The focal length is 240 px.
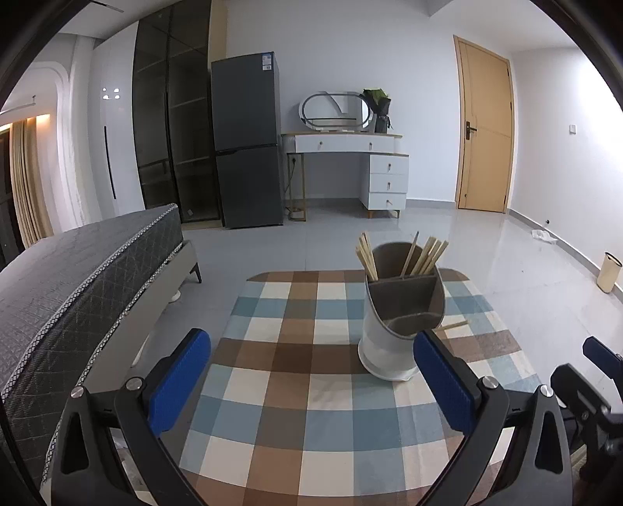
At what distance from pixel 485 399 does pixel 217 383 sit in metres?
0.36

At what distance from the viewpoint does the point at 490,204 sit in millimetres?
2330

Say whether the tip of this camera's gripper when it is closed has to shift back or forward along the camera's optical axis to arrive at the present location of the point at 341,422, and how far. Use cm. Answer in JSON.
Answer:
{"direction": "forward", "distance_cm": 13.7}

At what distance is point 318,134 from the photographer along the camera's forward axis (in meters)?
1.57

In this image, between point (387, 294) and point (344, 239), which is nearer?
point (387, 294)

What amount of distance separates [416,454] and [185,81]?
233.4cm

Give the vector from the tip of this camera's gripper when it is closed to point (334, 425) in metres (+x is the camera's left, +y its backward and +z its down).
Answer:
(-0.032, -0.133, 0.175)

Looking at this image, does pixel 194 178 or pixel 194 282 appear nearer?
pixel 194 282

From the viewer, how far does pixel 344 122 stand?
1905mm

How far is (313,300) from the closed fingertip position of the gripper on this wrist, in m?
0.38

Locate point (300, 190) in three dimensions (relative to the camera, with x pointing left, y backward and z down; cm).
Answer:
(9.2, -219.1, -71.2)

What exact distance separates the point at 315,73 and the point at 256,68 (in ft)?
2.29

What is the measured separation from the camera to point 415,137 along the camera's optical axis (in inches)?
78.43

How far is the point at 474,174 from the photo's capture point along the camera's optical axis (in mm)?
2152

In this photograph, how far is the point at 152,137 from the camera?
150.8 centimetres

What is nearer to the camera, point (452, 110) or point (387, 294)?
point (387, 294)

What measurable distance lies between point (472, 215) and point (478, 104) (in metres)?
1.33

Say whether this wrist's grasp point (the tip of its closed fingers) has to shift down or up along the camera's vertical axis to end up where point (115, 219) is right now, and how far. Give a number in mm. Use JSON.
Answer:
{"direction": "up", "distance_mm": 280}

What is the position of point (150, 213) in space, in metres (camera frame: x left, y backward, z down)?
(0.738, -0.911, -0.240)

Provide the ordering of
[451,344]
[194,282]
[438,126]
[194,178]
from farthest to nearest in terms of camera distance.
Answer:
[438,126] → [194,178] → [194,282] → [451,344]

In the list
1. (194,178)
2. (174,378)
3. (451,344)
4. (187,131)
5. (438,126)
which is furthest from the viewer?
(438,126)

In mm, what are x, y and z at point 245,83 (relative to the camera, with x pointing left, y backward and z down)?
(462, -1306, -1306)

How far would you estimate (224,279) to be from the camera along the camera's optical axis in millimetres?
1233

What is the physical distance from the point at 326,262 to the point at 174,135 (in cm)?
161.4

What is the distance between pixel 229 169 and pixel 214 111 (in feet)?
1.57

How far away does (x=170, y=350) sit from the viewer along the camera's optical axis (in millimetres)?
783

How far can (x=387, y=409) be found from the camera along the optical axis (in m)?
0.28
